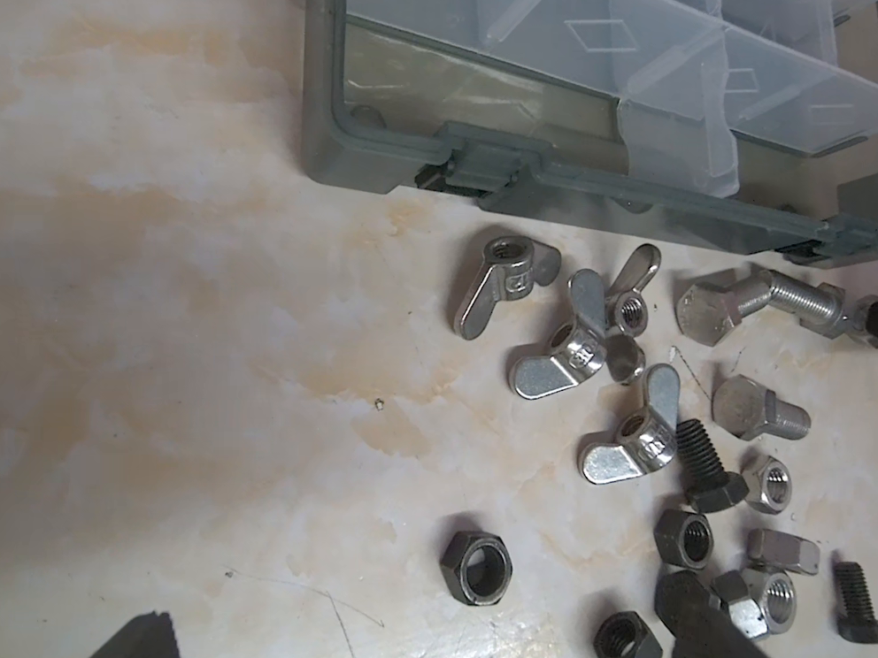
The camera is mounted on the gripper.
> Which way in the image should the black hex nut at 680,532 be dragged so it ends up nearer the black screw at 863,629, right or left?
right
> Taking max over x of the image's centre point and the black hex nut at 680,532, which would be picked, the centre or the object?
the object
